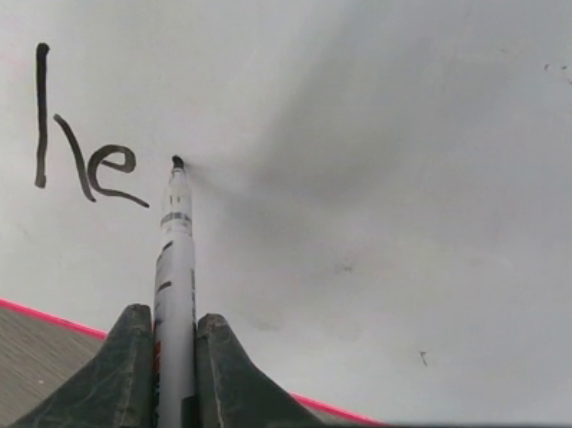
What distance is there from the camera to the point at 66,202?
0.699 ft

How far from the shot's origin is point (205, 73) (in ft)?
0.507

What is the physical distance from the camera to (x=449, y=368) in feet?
0.802

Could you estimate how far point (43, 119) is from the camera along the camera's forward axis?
0.181 meters

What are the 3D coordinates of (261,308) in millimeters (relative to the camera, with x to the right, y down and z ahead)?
(-10, 37, 240)

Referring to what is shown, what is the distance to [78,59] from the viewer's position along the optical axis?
16.0 cm

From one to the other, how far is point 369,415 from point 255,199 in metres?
0.149

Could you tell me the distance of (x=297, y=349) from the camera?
0.259 m

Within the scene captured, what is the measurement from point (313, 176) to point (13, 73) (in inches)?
3.52

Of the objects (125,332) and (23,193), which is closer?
(125,332)

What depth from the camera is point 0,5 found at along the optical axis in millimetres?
149

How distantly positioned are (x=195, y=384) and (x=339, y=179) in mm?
83

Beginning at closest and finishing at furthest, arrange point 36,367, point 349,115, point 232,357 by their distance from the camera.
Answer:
point 232,357
point 349,115
point 36,367

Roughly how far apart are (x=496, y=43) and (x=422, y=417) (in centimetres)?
18.9

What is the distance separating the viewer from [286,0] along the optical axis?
0.448 feet

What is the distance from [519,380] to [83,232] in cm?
17.0

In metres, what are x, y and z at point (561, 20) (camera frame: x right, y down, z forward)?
(0.053, -0.038, 0.133)

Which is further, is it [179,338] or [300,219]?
[300,219]

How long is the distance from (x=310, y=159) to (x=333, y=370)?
124 millimetres

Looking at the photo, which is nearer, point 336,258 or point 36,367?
point 336,258

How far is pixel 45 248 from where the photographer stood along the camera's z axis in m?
0.240

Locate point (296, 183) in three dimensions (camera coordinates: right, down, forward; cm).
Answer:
(0.2, -0.8, 18.1)

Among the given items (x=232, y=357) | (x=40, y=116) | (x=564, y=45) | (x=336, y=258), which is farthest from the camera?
(x=336, y=258)
